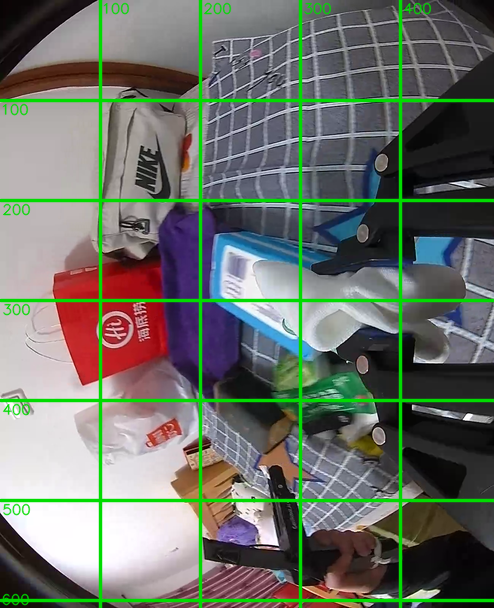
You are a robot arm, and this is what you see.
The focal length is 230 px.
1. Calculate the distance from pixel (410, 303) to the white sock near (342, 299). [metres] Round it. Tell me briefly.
That's roughly 0.03 meters.
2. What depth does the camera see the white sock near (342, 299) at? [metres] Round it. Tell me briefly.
The camera is 0.08 meters from the white sock near (342, 299).
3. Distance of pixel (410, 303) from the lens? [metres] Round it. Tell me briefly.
Roughly 0.07 meters.
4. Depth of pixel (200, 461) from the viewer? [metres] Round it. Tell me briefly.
0.84 meters, roughly.
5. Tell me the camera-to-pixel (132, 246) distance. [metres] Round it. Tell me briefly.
0.43 meters.
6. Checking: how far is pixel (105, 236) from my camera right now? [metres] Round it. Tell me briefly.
0.37 meters from the camera.
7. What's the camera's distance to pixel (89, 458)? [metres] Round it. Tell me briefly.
Maybe 0.50 meters.
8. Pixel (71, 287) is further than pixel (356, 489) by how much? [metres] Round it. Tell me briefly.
Something like 0.08 meters.
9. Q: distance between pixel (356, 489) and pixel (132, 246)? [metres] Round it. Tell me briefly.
It's about 0.61 meters.
